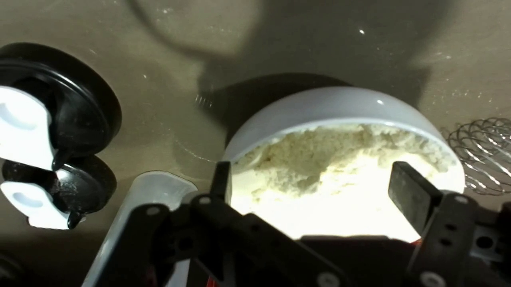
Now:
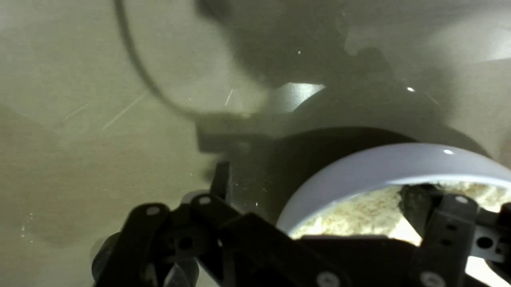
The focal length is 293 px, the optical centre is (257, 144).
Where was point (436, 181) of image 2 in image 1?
moved
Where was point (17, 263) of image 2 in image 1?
out of view
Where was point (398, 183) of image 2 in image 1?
moved
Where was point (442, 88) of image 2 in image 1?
out of view
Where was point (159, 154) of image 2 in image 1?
out of view
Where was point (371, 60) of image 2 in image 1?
out of view
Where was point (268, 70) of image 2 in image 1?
out of view
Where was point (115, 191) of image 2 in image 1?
out of view
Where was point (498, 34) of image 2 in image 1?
out of view
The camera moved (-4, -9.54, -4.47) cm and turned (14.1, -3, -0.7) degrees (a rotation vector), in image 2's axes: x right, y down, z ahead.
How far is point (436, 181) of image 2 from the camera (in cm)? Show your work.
In image 1: it moved, so can't triangulate
Estimated depth ≈ 13.2 cm
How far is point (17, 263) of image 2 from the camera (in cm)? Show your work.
In image 1: out of view, so can't triangulate
Estimated depth ≈ 30.5 cm
